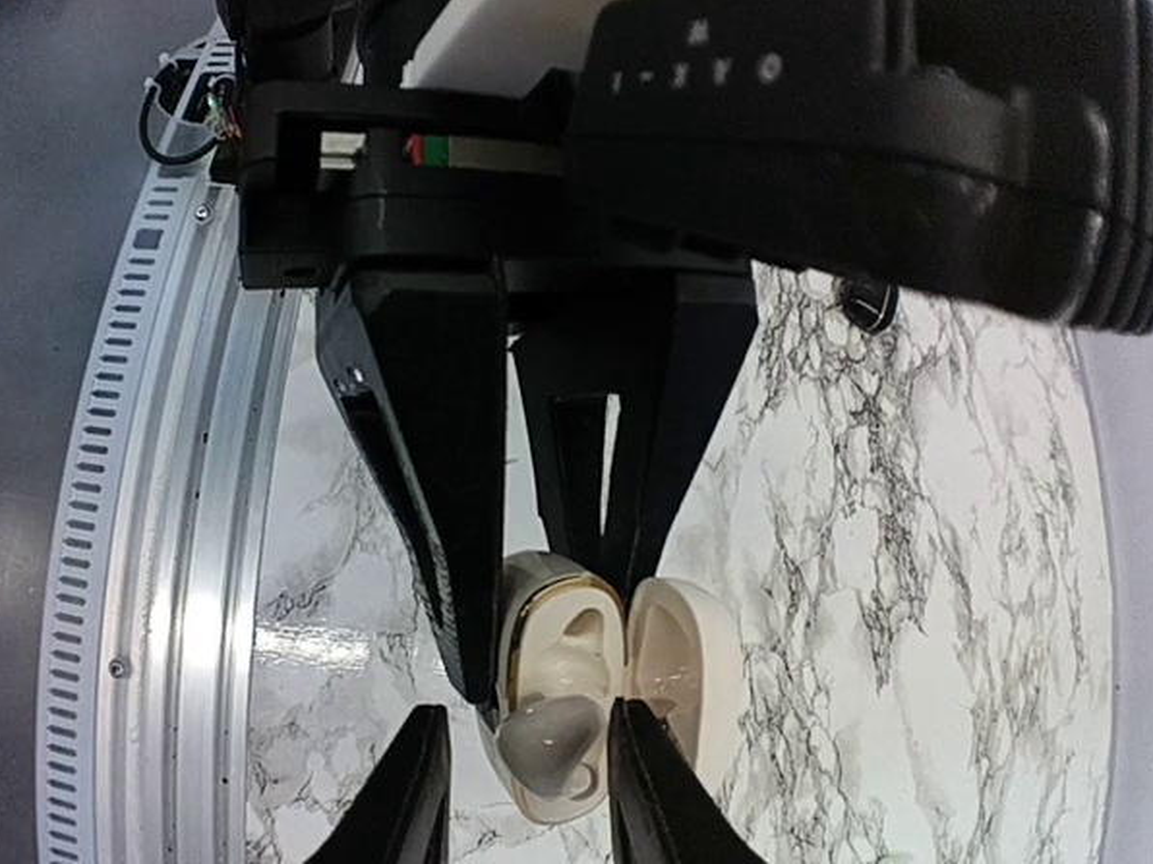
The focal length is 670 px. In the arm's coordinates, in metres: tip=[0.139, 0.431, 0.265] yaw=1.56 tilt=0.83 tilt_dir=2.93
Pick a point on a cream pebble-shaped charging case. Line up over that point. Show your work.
Cream pebble-shaped charging case: at (573, 656)
Spot straight below the gripper: (517, 724)
Offset right in the image ≈ 0.010 m
Offset up in the image ≈ 0.011 m
Image right, in the arm's axes = (cos(yaw), sin(yaw)) = (cos(1.56), sin(1.56)) = (0.011, 1.000)
Image up, in the arm's axes = (-sin(yaw), cos(yaw)) = (-1.000, 0.011)
Move = offset right × image right + offset up × image up = 0.010 × (0.011, 1.000) + 0.011 × (-1.000, 0.011) = (-0.011, 0.010) m
Goal = tip + move = (0.139, 0.431) + (-0.011, 0.010) = (0.128, 0.441) m
Distance to move = √((-0.011)² + 0.010²) = 0.015 m
Already lined up (within 0.02 m)? 0.015 < 0.02, so yes
